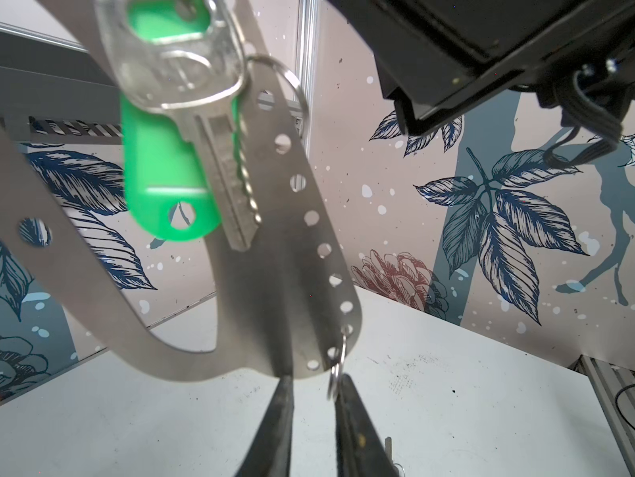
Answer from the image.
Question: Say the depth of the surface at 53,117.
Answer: 246 mm

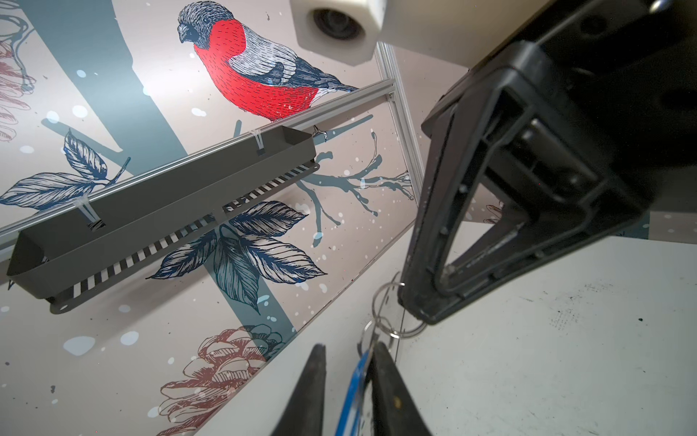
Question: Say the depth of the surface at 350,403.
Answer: 96 mm

